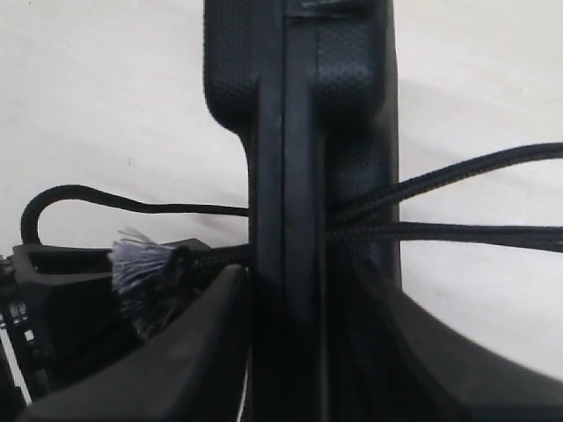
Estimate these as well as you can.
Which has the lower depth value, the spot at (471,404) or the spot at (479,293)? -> Pretty sure it's the spot at (471,404).
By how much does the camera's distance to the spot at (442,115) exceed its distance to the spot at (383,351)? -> Roughly 0.246 m.
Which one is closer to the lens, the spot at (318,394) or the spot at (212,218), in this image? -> The spot at (318,394).
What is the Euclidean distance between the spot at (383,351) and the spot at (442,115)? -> Close to 0.280 m.
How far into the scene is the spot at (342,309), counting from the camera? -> About 0.113 m from the camera.
